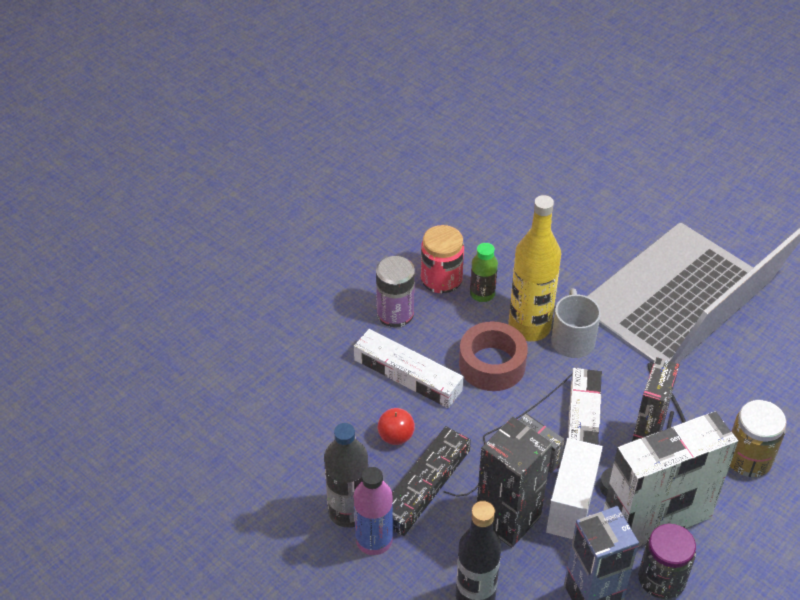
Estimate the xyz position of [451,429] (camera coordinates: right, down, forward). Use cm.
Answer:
(8.3, 21.0, 202.4)

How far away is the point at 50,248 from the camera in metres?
2.35

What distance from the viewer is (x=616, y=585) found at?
1788mm

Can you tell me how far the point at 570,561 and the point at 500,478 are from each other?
15.7 centimetres

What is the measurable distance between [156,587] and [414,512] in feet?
1.32

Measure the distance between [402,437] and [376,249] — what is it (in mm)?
459

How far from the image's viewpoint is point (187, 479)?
2.00 m

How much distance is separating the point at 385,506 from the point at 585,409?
0.41m

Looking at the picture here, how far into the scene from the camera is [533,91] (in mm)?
2654

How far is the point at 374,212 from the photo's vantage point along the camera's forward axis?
2409mm

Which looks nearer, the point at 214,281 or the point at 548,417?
the point at 548,417

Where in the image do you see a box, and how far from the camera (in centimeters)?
(656, 398), 188.9 centimeters

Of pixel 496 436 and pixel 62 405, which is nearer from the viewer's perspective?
pixel 496 436

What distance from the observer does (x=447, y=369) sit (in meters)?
2.10

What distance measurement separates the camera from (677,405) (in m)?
2.09

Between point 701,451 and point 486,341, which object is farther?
point 486,341

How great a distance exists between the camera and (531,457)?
178.7 centimetres

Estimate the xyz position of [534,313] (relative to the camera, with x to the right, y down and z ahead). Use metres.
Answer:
(0.230, 0.023, 2.136)
